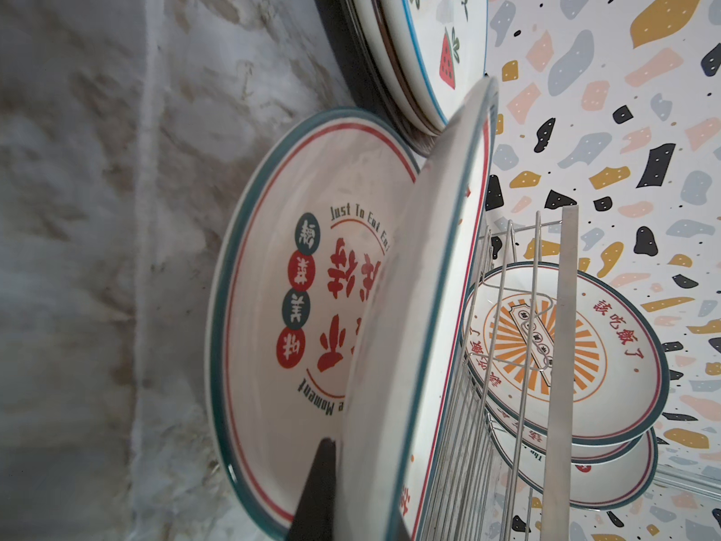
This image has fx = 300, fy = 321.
| point (652, 505) depth (from camera) | 68.4 cm |
| point (210, 25) depth | 10.8 cm |
| point (38, 360) depth from viewpoint | 7.0 cm |
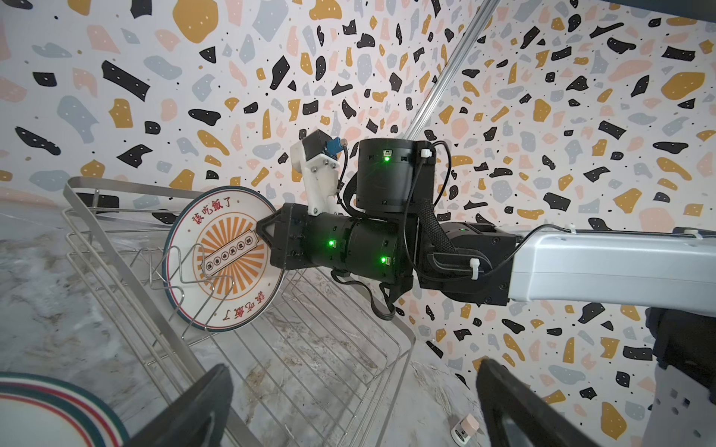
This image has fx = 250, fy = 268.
| point (448, 295) depth (from camera) | 22.3 cm |
| point (552, 294) depth | 21.5 cm |
| point (80, 416) depth from viewpoint | 18.6 cm |
